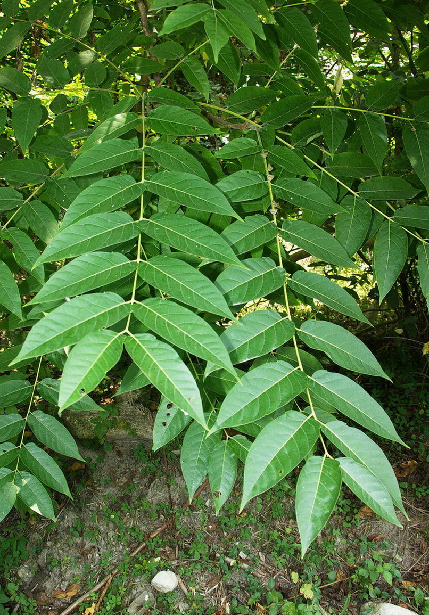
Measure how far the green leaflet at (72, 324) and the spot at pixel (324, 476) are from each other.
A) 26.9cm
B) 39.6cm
A

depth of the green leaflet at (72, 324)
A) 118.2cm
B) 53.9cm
B

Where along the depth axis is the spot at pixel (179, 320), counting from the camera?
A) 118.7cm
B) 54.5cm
B

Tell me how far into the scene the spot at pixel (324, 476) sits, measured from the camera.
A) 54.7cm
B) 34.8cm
A

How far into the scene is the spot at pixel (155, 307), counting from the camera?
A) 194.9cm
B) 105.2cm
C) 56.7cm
C

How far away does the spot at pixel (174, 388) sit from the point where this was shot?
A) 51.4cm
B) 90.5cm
A

